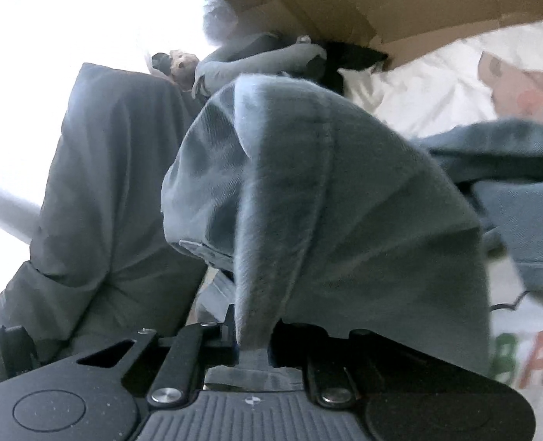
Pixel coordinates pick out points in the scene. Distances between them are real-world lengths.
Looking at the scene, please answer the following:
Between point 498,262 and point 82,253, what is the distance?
2.034 feet

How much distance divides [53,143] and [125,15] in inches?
14.97

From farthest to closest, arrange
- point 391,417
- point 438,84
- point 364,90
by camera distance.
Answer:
point 364,90 → point 438,84 → point 391,417

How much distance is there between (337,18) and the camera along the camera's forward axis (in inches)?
20.35

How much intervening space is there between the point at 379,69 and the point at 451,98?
0.221 m

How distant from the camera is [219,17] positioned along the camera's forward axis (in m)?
0.555

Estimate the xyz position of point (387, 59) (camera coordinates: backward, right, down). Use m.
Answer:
(-0.481, 0.233, -0.323)

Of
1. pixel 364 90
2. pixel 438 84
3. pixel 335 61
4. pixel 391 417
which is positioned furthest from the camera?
pixel 335 61

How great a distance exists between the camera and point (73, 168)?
1.551ft

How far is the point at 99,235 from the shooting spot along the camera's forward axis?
487mm

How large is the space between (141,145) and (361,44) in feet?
1.743

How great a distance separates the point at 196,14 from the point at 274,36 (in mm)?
196

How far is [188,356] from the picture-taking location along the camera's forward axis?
7.0 centimetres

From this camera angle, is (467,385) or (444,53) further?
(444,53)

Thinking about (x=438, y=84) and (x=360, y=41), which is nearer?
(x=438, y=84)

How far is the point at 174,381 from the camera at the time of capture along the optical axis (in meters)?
0.058

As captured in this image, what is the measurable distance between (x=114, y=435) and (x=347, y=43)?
2.294ft

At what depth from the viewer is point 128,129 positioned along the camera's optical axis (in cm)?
50.7

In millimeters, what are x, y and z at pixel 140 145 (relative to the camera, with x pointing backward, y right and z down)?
(-517, -255, -152)

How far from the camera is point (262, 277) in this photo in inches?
3.10

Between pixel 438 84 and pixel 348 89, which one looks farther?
pixel 348 89

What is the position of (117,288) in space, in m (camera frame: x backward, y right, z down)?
(-0.536, -0.323, 0.138)

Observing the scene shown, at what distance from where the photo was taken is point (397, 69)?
1.325 ft
